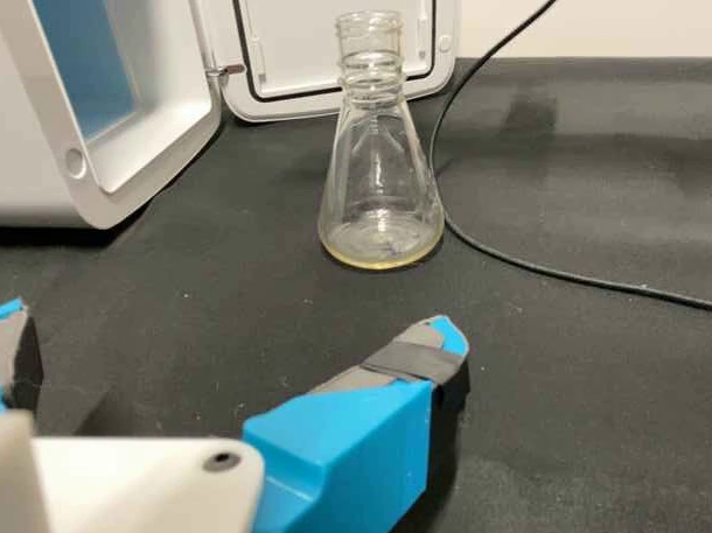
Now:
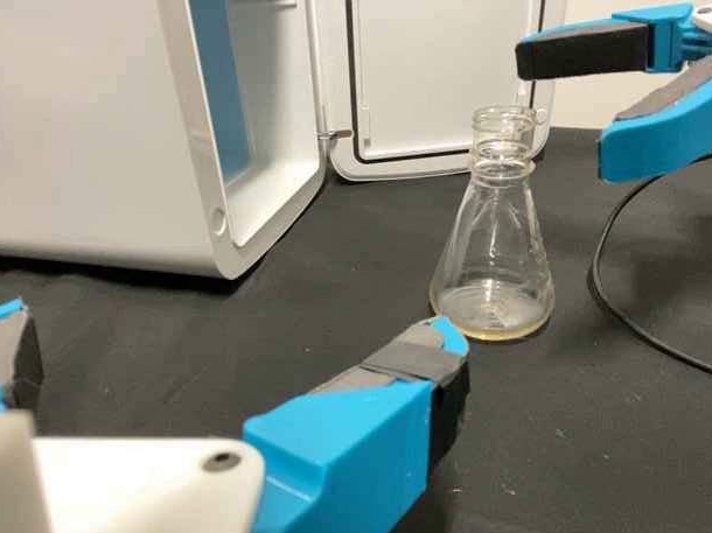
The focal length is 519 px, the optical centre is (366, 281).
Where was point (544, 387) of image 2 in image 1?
[431, 310]
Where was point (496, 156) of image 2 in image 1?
[366, 66]
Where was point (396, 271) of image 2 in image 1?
[291, 209]
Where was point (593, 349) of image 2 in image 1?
[483, 268]
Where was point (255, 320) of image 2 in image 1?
[132, 271]
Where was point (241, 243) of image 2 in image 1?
[111, 188]
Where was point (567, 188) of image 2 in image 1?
[472, 117]
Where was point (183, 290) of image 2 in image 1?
[53, 247]
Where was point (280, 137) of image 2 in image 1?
[164, 75]
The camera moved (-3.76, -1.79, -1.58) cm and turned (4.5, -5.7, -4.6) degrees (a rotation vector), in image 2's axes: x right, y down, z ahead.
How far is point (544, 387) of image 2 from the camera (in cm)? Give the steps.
In image 1: (431, 310)
Lens distortion: small
Corrected for the turn = (431, 310) rotated by (-4.5, 5.7, 4.6) degrees = (481, 359)
Parallax in x = 481 - 544 = -63 px
Pixels from centre = 481 - 366 = 115 px
Depth = (focal length * move right - pixels from centre * move ahead) / parallax = (519 * (-3.76) - 115 * (-1.58)) / (-63) = (-1951.44 - (-181.7)) / (-63) = -1769.74 / (-63) = 28.1 cm
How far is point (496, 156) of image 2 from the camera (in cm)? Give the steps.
In image 1: (366, 66)
Lens distortion: small
Corrected for the turn = (366, 66) rotated by (-4.5, 5.7, 4.6) degrees = (432, 114)
Parallax in x = 432 - 496 = -64 px
Pixels from centre = 432 - 366 = 66 px
Depth = (focal length * move right - pixels from centre * move ahead) / parallax = (519 * (-3.76) - 66 * (-1.58)) / (-64) = (-1951.44 - (-104.28)) / (-64) = -1847.16 / (-64) = 28.9 cm
